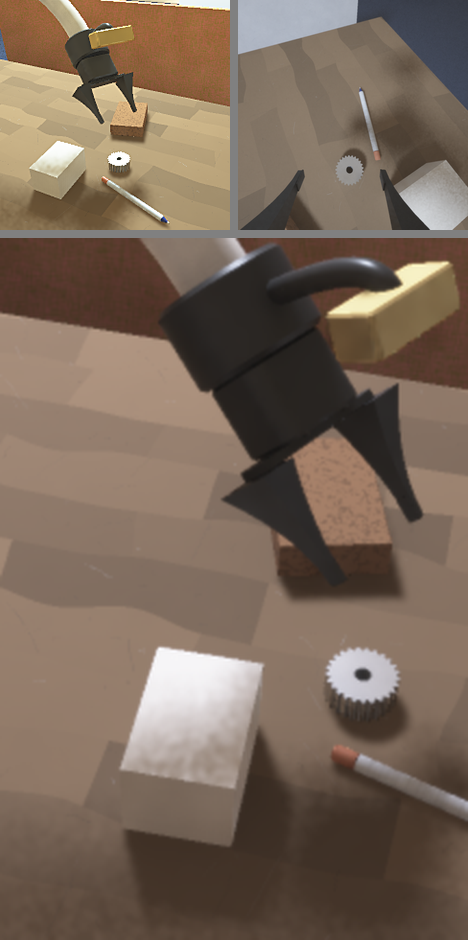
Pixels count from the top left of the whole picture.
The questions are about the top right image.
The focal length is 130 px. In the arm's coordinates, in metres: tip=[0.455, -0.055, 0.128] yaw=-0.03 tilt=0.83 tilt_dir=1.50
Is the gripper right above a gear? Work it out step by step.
Gear: pixel (349, 176)
Where the gripper would land, going straight down: (343, 174)
Error right in the picture ≈ 0.008 m
Error up in the picture ≈ -0.004 m
Picture right, in the arm's axes = (cos(yaw), sin(yaw)) = (cos(-0.03), sin(-0.03)) = (1.000, -0.030)
Picture up, in the arm's axes = (-sin(yaw), cos(yaw)) = (0.030, 1.000)
Move = error right * picture right + error up * picture up = 0.008 * (1.000, -0.030) + (-0.004) * (0.030, 1.000) = (0.008, -0.004) m
Goal = tip + move = (0.455, -0.055) + (0.008, -0.004) = (0.463, -0.059) m
Distance to move = sqrt(0.008^2 + (-0.004)^2) = 0.009 m
Lined up (within 0.02 m)? 0.009 < 0.02, so yes
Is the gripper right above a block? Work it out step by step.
Block: pixel (435, 195)
Where the gripper would land, going straight down: (343, 174)
Error right in the picture ≈ 0.114 m
Error up in the picture ≈ -0.025 m
Picture right, in the arm's axes = (cos(yaw), sin(yaw)) = (cos(-0.03), sin(-0.03)) = (1.000, -0.030)
Picture up, in the arm's axes = (-sin(yaw), cos(yaw)) = (0.030, 1.000)
Move = error right * picture right + error up * picture up = 0.114 * (1.000, -0.030) + (-0.025) * (0.030, 1.000) = (0.113, -0.028) m
Goal = tip + move = (0.455, -0.055) + (0.113, -0.028) = (0.568, -0.083) m
Distance to move = sqrt(0.113^2 + (-0.028)^2) = 0.116 m
Lined up (within 0.02 m)? 0.116 >= 0.02, so no
